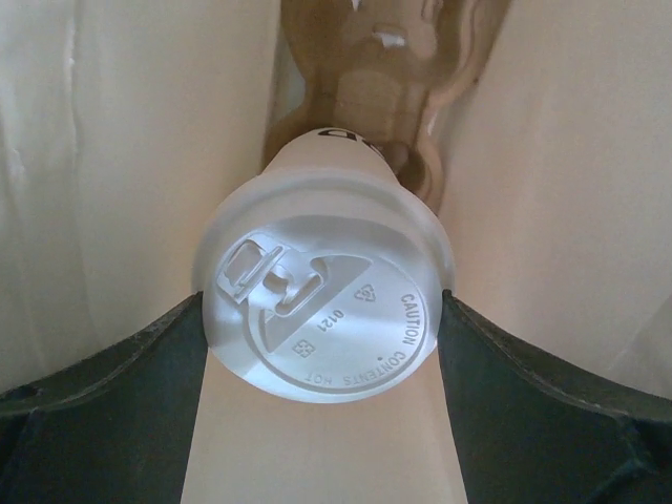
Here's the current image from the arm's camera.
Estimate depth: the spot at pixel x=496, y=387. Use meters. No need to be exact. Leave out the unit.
0.10

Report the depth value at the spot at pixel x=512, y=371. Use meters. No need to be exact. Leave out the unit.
0.09

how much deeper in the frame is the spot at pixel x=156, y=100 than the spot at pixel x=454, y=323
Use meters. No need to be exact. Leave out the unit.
0.10

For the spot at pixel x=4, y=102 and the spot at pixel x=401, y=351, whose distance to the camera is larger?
spot at pixel x=4, y=102

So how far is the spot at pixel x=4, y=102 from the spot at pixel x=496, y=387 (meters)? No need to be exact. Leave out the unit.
0.23

